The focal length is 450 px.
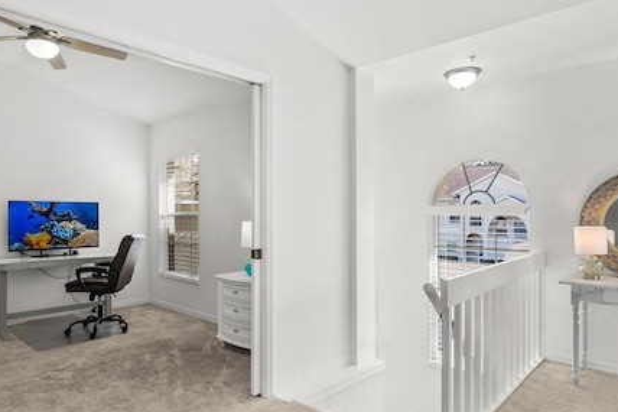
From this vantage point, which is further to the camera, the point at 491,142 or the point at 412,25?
the point at 491,142

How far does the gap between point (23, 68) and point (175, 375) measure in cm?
393

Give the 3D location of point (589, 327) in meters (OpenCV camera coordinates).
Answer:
(2.27, 0.99, 3.69)

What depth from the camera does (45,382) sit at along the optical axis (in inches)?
120

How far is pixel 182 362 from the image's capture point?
352cm

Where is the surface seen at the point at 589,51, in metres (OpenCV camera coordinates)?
(2.10, -1.16, 3.45)

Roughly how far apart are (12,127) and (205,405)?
4047 mm

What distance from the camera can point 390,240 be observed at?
488 centimetres

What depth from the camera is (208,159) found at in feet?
17.1

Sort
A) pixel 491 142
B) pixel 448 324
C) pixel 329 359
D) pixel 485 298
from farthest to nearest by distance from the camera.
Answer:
1. pixel 491 142
2. pixel 329 359
3. pixel 485 298
4. pixel 448 324

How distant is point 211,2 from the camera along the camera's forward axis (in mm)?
2551

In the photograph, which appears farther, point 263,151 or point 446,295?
point 263,151

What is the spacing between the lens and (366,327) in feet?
11.6

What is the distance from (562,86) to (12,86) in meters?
5.53

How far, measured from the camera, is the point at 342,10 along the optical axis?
2.84 metres

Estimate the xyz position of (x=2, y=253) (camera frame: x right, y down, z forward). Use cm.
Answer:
(-339, 53, 480)

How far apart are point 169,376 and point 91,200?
3168mm

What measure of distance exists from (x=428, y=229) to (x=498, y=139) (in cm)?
110

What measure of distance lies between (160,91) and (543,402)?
459 cm

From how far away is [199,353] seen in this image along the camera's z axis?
12.3 ft

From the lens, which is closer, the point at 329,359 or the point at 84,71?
the point at 329,359

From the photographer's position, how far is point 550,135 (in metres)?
3.92

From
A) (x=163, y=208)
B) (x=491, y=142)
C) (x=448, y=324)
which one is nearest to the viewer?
(x=448, y=324)
